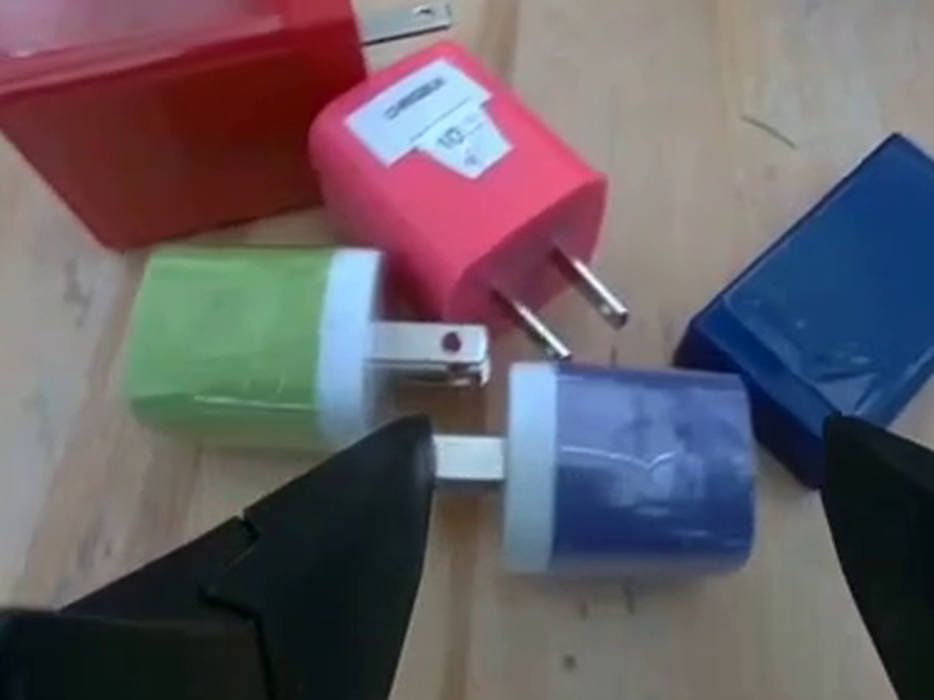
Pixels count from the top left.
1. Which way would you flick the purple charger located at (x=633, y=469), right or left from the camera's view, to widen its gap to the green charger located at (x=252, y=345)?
right
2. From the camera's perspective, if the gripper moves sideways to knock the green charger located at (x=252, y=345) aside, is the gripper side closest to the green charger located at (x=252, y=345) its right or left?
left
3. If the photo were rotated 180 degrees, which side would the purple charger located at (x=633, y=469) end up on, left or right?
left
